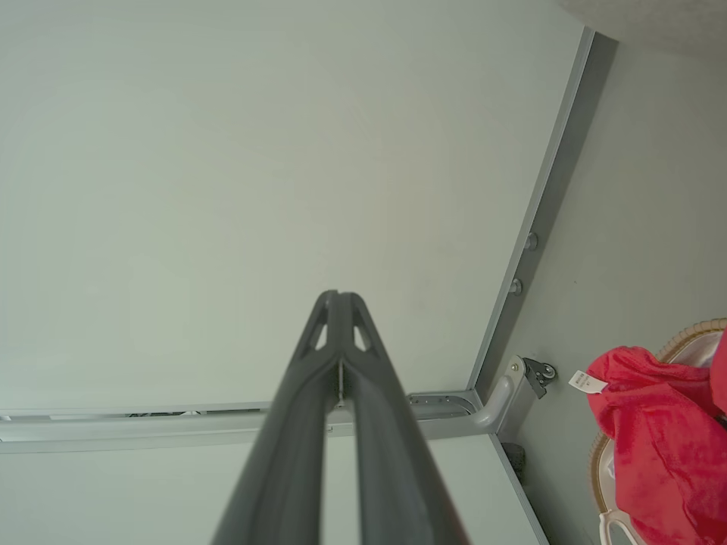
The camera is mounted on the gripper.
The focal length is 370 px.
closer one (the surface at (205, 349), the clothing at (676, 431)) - The clothing at (676, 431)
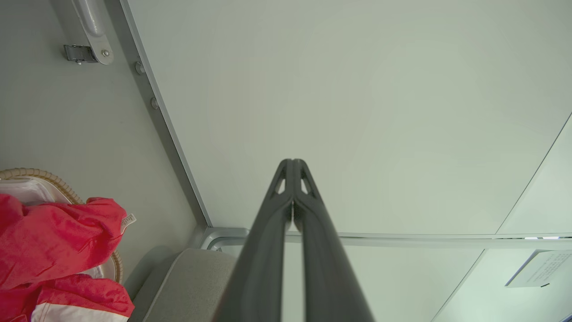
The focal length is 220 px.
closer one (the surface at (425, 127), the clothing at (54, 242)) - The clothing at (54, 242)
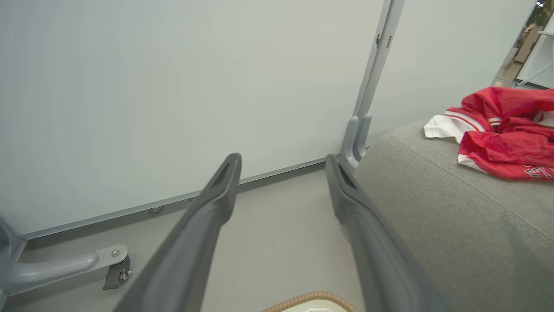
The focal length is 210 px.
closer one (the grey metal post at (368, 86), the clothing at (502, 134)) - The clothing
